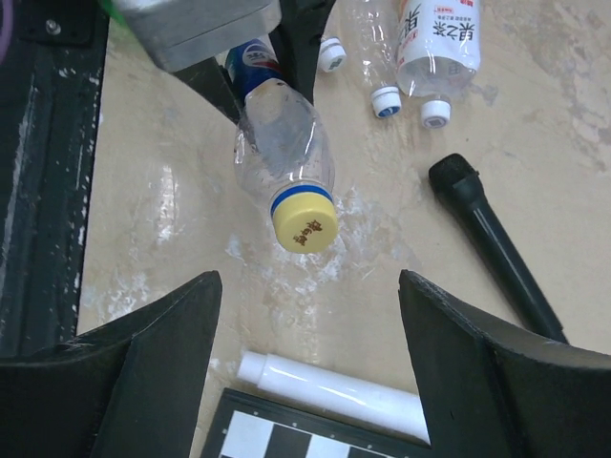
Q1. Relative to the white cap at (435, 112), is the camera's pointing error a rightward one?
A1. no

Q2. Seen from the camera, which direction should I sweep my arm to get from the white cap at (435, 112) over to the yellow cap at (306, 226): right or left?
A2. left

